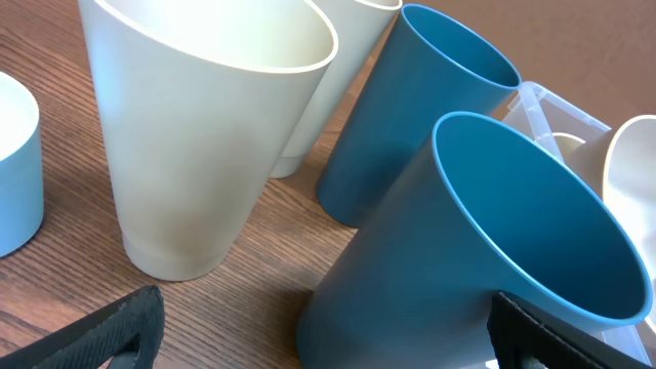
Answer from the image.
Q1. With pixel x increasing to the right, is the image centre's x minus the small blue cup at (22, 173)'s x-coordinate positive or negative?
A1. Positive

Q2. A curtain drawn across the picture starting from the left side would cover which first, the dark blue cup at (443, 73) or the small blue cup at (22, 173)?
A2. The small blue cup

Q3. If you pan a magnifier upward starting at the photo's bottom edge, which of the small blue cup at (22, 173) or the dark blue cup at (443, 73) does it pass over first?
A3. The small blue cup

